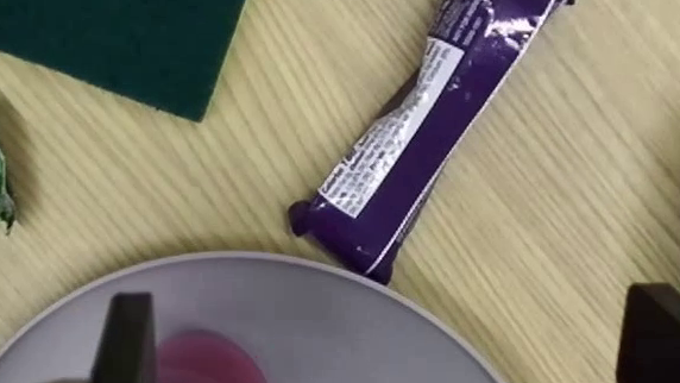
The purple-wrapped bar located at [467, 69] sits 309mm from the camera.
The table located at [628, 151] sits 348mm from the camera.
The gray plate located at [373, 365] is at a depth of 348mm.
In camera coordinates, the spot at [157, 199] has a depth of 345mm.
